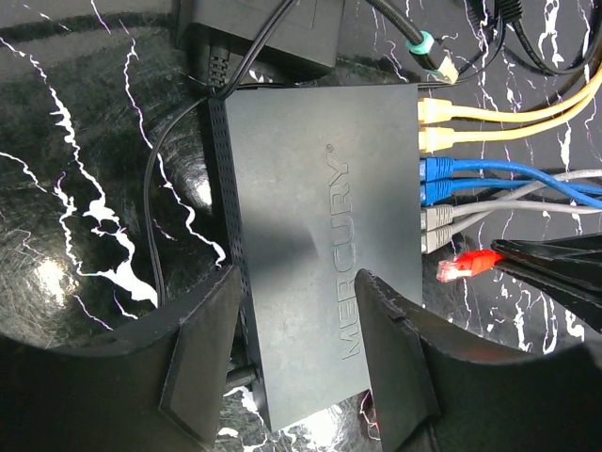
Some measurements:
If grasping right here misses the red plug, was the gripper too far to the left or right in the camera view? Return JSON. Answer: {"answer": "left"}
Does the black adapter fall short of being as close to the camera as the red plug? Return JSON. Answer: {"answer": "no"}
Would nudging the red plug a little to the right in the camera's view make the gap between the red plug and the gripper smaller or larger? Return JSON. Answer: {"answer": "larger"}
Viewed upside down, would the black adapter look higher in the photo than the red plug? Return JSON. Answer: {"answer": "no"}
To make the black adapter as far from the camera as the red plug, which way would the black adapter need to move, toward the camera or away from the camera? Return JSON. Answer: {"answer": "away from the camera"}
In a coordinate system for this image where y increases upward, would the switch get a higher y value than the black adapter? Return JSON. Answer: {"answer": "no"}
